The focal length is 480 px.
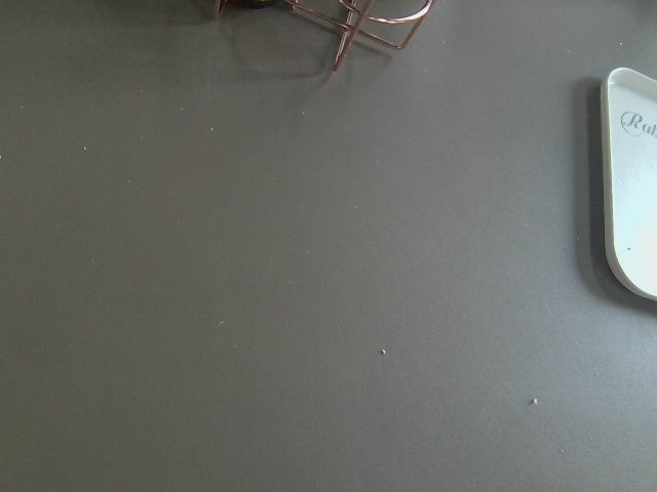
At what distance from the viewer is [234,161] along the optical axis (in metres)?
0.302

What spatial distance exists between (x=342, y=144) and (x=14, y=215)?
20.1 centimetres

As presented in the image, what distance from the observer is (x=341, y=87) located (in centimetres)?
34.6

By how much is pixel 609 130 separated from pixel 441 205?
0.597 feet

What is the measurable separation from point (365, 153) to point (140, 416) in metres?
0.217

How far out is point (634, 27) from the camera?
0.488 metres

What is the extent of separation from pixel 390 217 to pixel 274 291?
0.319 feet

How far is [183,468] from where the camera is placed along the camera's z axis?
244 mm

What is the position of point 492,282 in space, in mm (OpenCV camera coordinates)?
(115, 24, 338)

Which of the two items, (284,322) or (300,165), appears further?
(300,165)

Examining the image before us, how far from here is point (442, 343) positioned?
31.1 cm

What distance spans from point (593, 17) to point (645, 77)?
80 mm

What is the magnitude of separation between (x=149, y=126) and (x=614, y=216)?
1.146ft

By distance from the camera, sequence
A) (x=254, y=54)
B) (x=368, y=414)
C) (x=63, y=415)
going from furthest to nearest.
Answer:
(x=254, y=54), (x=368, y=414), (x=63, y=415)

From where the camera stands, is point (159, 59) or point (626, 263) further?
point (626, 263)

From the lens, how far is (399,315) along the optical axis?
308 millimetres

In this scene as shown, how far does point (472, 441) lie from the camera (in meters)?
0.298

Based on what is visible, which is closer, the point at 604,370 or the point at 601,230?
the point at 604,370

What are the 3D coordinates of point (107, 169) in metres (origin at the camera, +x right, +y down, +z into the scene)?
(-0.128, -0.046, 0.276)

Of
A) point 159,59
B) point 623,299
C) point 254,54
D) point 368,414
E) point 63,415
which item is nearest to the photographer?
point 63,415

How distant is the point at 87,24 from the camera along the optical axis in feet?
0.980

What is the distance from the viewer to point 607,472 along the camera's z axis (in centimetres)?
32.2

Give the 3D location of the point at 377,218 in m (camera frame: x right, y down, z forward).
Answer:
(0.033, -0.020, 0.323)
